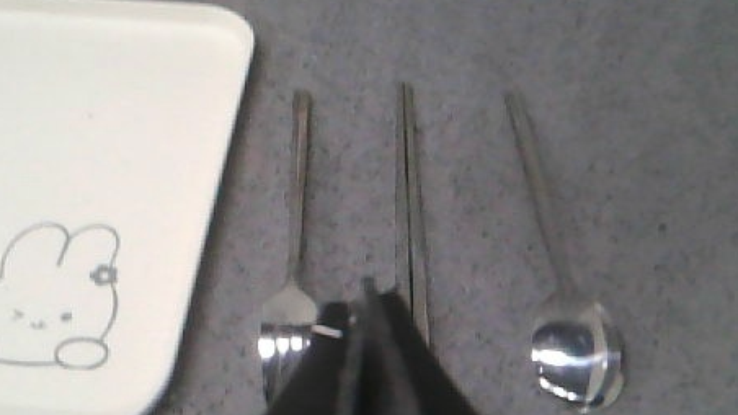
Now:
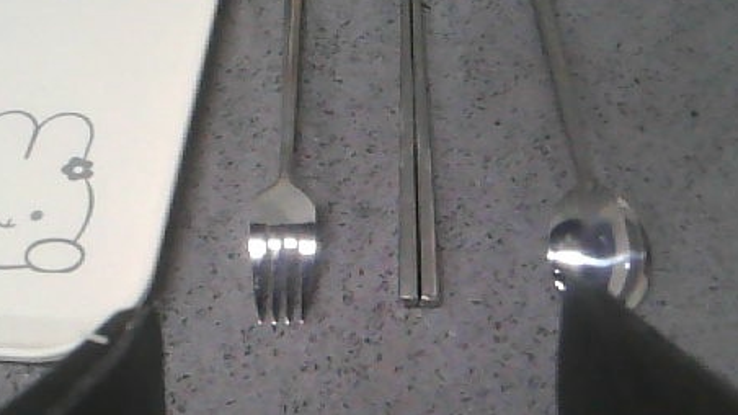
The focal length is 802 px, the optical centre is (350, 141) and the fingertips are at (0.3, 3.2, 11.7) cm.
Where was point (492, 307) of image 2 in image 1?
[481, 402]
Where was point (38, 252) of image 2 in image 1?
[66, 350]
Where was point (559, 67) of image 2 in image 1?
[539, 185]
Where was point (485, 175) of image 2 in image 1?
[474, 281]
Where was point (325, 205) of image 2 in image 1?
[328, 307]
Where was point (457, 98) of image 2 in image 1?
[448, 212]
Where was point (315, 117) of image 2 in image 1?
[319, 229]
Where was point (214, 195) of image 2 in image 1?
[228, 298]
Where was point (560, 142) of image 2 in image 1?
[541, 252]
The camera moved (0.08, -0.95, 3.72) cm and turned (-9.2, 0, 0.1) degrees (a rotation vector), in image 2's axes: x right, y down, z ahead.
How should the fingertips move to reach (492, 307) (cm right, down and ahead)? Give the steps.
In image 1: (481, 402)
Lens distortion: small
With the camera's turn undone = (481, 402) rotated by (9.2, 0, -0.1) degrees = (476, 265)
Parallax in y = 265 - 307 = -42 px
Pixels from centre = 265 - 141 = 124 px
Depth = (focal length × move down - pixels from centre × move ahead) / parallax = (802 × (-0.95) - 124 × 3.72) / (-42) = (-761.9 - 461.28) / (-42) = -1223.18 / (-42) = 29.1 cm
Right of the camera = (x - centre x) × depth / focal length = (492 - 350) × 29.1 / 802 = 5.2 cm
Down from the camera = (y - centre y) × depth / focal length = (307 - 141) × 29.1 / 802 = 6.0 cm
From the fingertips = (right, down, depth) - fingertips = (5.2, 6.0, 29.1) - (0.3, 3.2, 11.7) = (4.9, 2.8, 17.4) cm
Is that point where the fingertips would close? no
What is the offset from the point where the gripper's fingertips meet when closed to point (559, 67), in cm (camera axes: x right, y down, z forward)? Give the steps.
In image 1: (539, 185)
Lens distortion: small
With the camera's turn undone = (539, 185) rotated by (9.2, 0, -0.1) degrees = (540, 56)
Parallax in x = 540 - 559 = -19 px
Pixels from centre = 540 - 350 = 190 px
Depth = (focal length × move right - pixels from centre × move ahead) / parallax = (802 × 0.08 - 190 × 3.72) / (-19) = (64.16 - 706.8) / (-19) = -642.64 / (-19) = 33.8 cm
Right of the camera = (x - centre x) × depth / focal length = (559 - 350) × 33.8 / 802 = 8.8 cm
Down from the camera = (y - centre y) × depth / focal length = (67 - 141) × 33.8 / 802 = -3.1 cm
From the fingertips = (right, down, depth) - fingertips = (8.8, -3.1, 33.8) - (0.3, 3.2, 11.7) = (8.5, -6.3, 22.1) cm
Is that point where the fingertips would close? no
